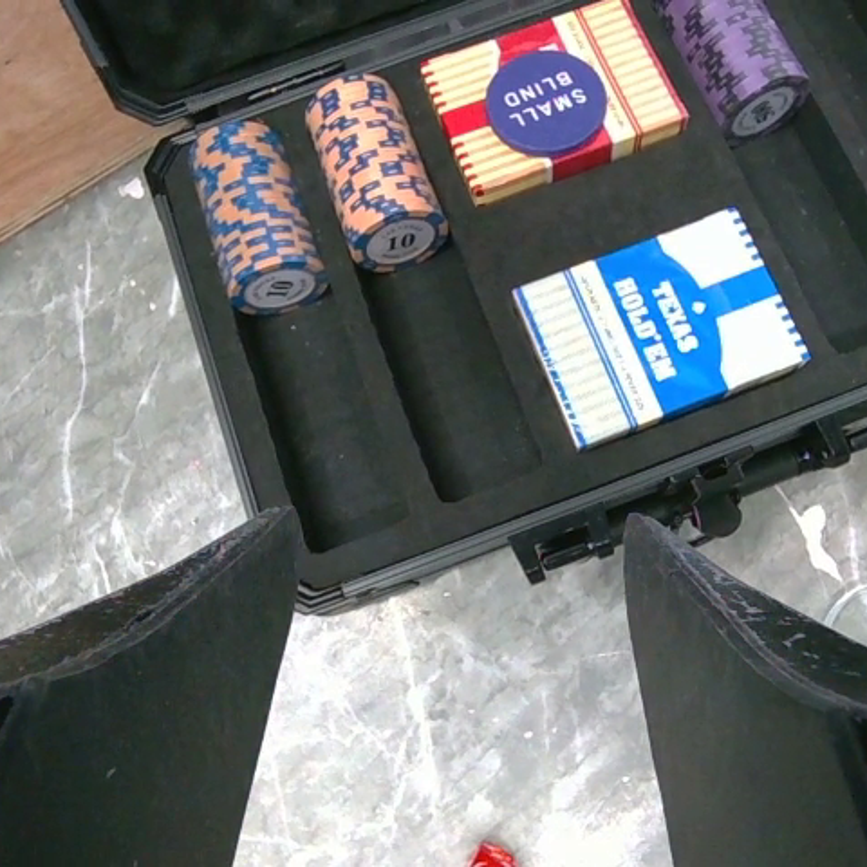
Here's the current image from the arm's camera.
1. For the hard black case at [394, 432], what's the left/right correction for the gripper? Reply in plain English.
3.1 centimeters left or so.
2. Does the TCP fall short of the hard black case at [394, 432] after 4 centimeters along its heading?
yes
